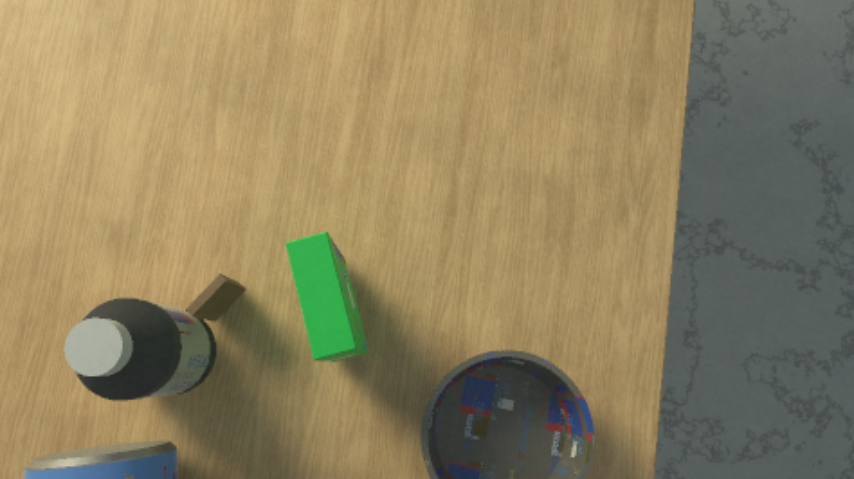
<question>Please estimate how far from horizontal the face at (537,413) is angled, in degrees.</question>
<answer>0 deg</answer>
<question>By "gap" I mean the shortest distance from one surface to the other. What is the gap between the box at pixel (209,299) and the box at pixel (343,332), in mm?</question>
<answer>48mm</answer>
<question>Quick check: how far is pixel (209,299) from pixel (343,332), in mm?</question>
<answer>106mm</answer>
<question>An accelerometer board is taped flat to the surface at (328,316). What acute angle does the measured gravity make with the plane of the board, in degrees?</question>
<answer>90 deg</answer>
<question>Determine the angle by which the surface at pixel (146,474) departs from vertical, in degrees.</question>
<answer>34 deg</answer>
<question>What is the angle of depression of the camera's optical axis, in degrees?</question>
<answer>79 deg</answer>
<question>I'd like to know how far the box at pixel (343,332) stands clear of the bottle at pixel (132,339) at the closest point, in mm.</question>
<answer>77mm</answer>
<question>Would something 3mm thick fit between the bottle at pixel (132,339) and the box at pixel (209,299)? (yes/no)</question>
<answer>yes</answer>
